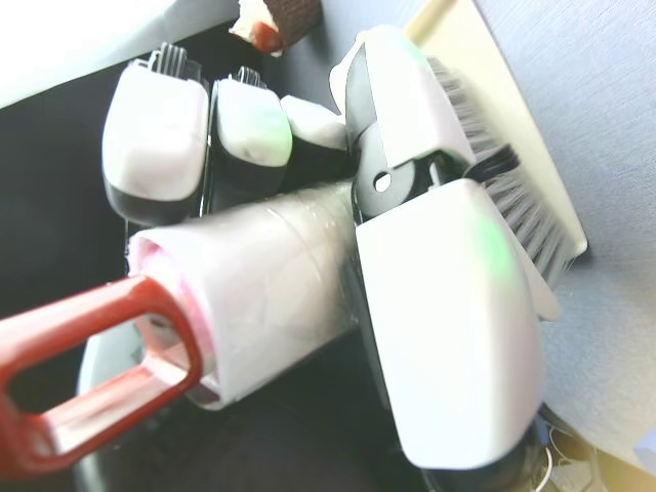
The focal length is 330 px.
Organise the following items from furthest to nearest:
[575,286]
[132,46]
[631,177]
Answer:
1. [132,46]
2. [575,286]
3. [631,177]

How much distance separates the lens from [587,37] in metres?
0.14

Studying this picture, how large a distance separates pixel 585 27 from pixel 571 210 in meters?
0.10

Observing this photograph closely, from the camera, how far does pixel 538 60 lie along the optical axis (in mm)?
171

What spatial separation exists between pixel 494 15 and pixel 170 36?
0.41m

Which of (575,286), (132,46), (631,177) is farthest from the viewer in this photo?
(132,46)

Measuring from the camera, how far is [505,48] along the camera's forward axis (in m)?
0.18

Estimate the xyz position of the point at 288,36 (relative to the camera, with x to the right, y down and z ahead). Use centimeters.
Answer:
(-4.2, -23.0, 32.1)

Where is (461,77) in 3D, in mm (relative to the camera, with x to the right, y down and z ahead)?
(89, -126, 215)

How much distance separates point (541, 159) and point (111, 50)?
489 millimetres

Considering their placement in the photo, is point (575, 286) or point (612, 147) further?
point (575, 286)

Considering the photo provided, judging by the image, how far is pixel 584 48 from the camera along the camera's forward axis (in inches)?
5.87

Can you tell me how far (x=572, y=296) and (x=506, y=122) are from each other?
13.9 cm

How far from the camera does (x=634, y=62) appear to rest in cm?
13.5

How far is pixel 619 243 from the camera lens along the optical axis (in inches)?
7.32

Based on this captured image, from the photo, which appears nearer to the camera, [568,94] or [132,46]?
[568,94]

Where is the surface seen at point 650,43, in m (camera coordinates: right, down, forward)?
(0.136, -0.094, 0.127)

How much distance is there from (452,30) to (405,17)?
0.170ft

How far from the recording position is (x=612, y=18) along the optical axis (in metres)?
0.13

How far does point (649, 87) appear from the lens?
0.14 metres

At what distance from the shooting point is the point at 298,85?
47.8 centimetres

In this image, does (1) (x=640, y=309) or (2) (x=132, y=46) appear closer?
(1) (x=640, y=309)

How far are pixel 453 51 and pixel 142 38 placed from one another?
15.51 inches
